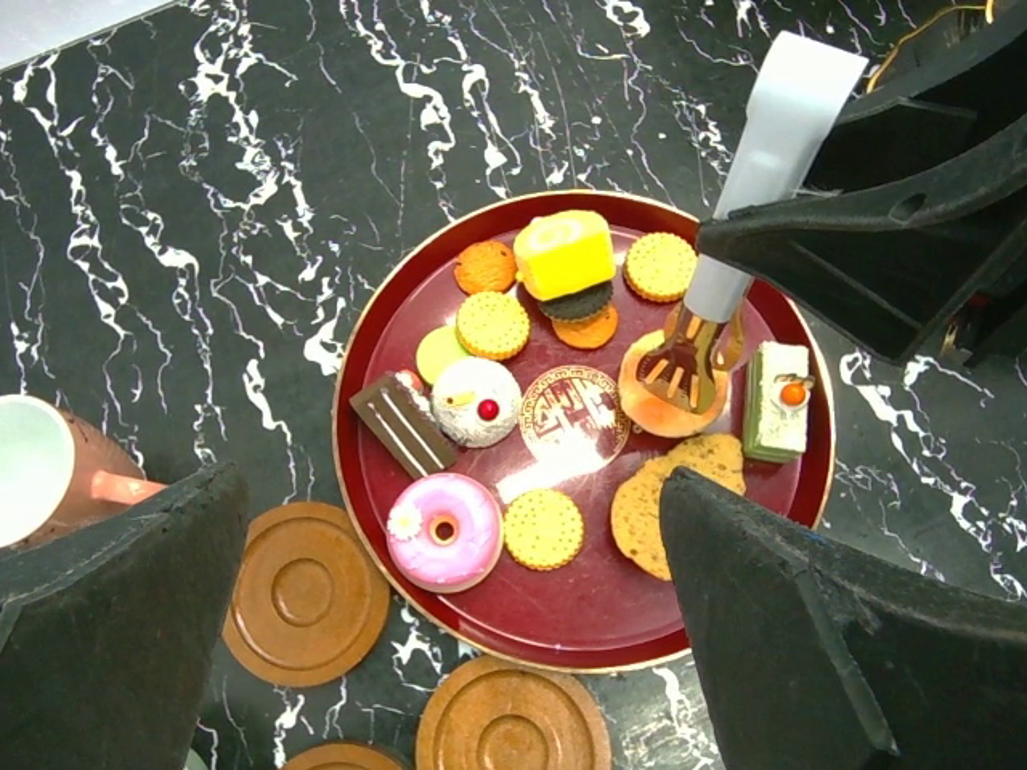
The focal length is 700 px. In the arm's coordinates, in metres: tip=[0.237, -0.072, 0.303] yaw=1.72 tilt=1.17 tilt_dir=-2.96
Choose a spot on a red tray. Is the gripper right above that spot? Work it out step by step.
Red tray: pixel (586, 616)
Where the gripper would land: (489, 552)
Gap right in the picture ≈ 0.057 m
Gap up in the picture ≈ -0.036 m
Picture right, in the arm's axes = (cos(yaw), sin(yaw)) = (cos(1.72), sin(1.72)) = (-0.149, 0.989)
Picture up, in the arm's axes = (-sin(yaw), cos(yaw)) = (-0.989, -0.149)
Move = gap right · picture right + gap up · picture up = 0.057 · (-0.149, 0.989) + (-0.036) · (-0.989, -0.149) = (0.027, 0.062) m
Goal = tip + move = (0.237, -0.072) + (0.027, 0.062) = (0.264, -0.010) m
Distance to move = √(0.027² + 0.062²) = 0.068 m
Lined up (within 0.02 m)? 0.068 ≥ 0.02, so no
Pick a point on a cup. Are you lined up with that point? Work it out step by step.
Cup: pixel (32, 477)
Where the gripper would land: (489, 552)
Gap right in the picture ≈ -0.239 m
Gap up in the picture ≈ 0.035 m
Picture right, in the arm's axes = (cos(yaw), sin(yaw)) = (cos(1.72), sin(1.72)) = (-0.149, 0.989)
Picture up, in the arm's axes = (-sin(yaw), cos(yaw)) = (-0.989, -0.149)
Move = gap right · picture right + gap up · picture up = -0.239 · (-0.149, 0.989) + 0.035 · (-0.989, -0.149) = (0.001, -0.242) m
Goal = tip + move = (0.237, -0.072) + (0.001, -0.242) = (0.238, -0.314) m
Distance to move = √(0.001² + (-0.242)²) = 0.242 m
Lined up (within 0.02 m)? 0.242 ≥ 0.02, so no
